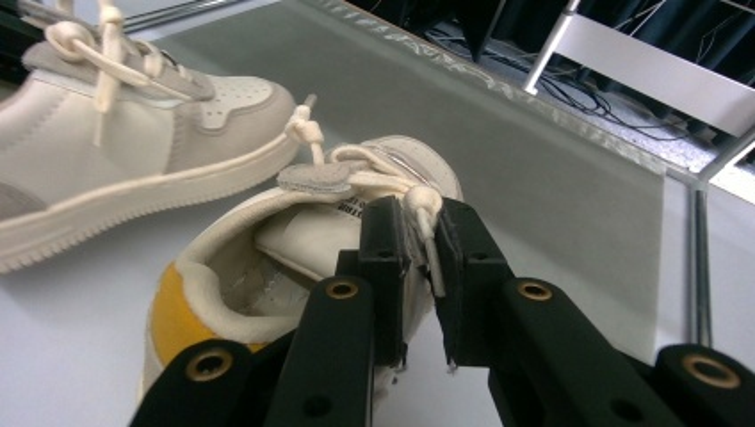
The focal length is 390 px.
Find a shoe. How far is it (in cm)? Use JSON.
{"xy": [138, 137], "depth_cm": 14.4}
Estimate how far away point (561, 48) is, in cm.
149.9
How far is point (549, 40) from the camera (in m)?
1.512
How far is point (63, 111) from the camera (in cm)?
13.0
